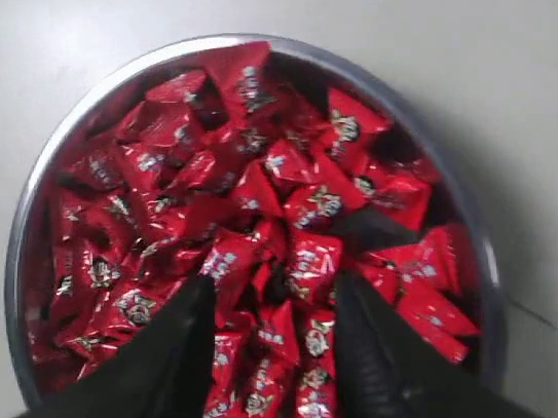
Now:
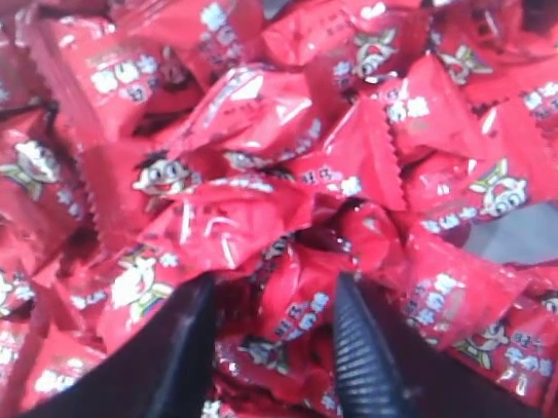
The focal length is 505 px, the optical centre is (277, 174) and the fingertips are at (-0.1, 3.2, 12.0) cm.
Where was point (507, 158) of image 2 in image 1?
[325, 183]
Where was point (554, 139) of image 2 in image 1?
[346, 169]
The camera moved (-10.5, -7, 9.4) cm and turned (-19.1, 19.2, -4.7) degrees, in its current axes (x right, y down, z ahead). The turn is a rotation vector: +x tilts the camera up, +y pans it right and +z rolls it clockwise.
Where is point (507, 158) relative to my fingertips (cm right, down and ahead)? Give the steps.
Match in image 1: (325, 183)
Lens distortion: small
Without the rotation = (325, 183) rotated by (19.1, -19.2, 4.7) degrees = (156, 2)
Shift in x = 156 − 507 = -351 px
Pixels from centre = 156 − 277 = -121 px
Depth = (focal length × move right − pixels from centre × move ahead) / shift = (505 × (-10.5) − (-121) × 9.4) / (-351) = (-5302.5 − (-1137.4)) / (-351) = -4165.1 / (-351) = 11.9 cm
Right of the camera = (x − centre x) × depth / focal length = (507 − 277) × 11.9 / 505 = 5.4 cm
Down from the camera = (y − centre y) × depth / focal length = (158 − 174) × 11.9 / 505 = -0.4 cm
Offset = (right, down, depth) − fingertips = (5.4, -0.4, 11.9) − (-0.1, 3.2, 12.0) = (5.5, -3.6, -0.1) cm
If I closed now, would that point be between the fingertips? no
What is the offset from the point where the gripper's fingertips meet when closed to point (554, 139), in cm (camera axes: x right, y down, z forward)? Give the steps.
Match in image 1: (346, 169)
Lens distortion: small
Without the rotation = (346, 169) rotated by (19.1, -19.2, 4.7) degrees = (180, -10)
Shift in x = 180 − 554 = -374 px
Pixels from centre = 180 − 277 = -97 px
Depth = (focal length × move right − pixels from centre × move ahead) / shift = (505 × (-10.5) − (-97) × 9.4) / (-374) = (-5302.5 − (-911.8)) / (-374) = -4390.7 / (-374) = 11.7 cm
Right of the camera = (x − centre x) × depth / focal length = (554 − 277) × 11.7 / 505 = 6.4 cm
Down from the camera = (y − centre y) × depth / focal length = (139 − 174) × 11.7 / 505 = -0.8 cm
Offset = (right, down, depth) − fingertips = (6.4, -0.8, 11.7) − (-0.1, 3.2, 12.0) = (6.5, -4.0, -0.3) cm
If I closed now, would that point be between the fingertips? no
